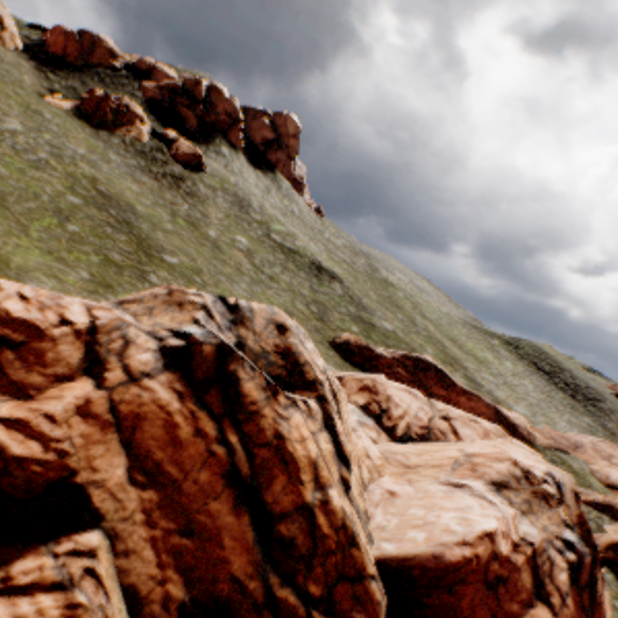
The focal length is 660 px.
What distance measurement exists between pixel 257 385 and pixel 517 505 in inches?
526

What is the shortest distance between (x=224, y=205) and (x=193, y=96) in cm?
1651

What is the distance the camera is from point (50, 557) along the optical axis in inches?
591

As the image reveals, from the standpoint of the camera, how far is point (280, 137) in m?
80.7

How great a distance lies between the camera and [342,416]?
86.3 feet

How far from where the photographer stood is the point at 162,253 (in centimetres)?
4211

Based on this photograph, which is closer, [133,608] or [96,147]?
[133,608]

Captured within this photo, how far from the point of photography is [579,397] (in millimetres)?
74169

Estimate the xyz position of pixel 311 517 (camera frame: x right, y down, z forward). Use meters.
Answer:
(0.06, 6.66, 20.22)

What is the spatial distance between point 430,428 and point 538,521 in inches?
495

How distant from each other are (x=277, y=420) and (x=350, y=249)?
189ft

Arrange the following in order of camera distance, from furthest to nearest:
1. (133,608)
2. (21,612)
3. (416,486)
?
(416,486), (133,608), (21,612)

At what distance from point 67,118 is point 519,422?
146 feet

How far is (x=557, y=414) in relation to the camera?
66152mm

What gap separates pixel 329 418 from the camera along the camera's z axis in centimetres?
2352

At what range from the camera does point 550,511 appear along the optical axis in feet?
90.2

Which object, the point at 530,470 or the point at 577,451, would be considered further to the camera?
the point at 577,451

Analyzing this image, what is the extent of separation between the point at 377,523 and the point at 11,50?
60731 mm

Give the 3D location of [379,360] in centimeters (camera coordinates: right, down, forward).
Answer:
(507, 400, 4813)

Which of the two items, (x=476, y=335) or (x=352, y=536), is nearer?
(x=352, y=536)

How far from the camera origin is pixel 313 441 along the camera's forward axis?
21.9 m

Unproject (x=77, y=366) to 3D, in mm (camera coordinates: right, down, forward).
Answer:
(-6669, 1741, 18783)

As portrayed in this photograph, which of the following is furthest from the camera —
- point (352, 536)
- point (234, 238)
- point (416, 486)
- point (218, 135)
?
point (218, 135)
